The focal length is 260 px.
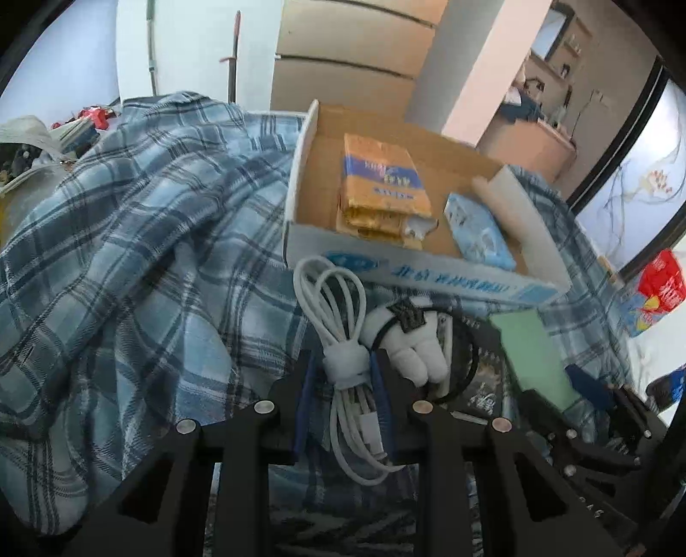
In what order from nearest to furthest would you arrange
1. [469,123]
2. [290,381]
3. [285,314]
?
[290,381]
[285,314]
[469,123]

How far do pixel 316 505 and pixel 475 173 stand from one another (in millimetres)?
349

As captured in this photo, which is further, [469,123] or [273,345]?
[469,123]

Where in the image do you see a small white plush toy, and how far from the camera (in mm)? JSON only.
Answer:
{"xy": [412, 347], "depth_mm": 124}

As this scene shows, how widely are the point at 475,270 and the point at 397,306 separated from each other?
0.06 m

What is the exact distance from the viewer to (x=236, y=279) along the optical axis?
13.9 centimetres

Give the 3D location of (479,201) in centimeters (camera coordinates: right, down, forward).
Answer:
(13.0, -8.3, 21.5)

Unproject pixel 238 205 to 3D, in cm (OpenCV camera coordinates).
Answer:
(-7.4, -5.9, 17.1)

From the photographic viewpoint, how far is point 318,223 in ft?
0.58

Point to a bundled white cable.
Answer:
(343, 356)

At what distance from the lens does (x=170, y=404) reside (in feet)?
0.33

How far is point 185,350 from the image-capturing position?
10.1 centimetres

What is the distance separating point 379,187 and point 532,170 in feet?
5.64

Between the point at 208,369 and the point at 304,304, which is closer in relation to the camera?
the point at 208,369

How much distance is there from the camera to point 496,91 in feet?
2.59

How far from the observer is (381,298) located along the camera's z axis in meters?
0.16

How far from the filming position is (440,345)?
12.7cm

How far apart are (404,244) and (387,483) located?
13.2 centimetres

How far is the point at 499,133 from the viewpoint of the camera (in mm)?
1012
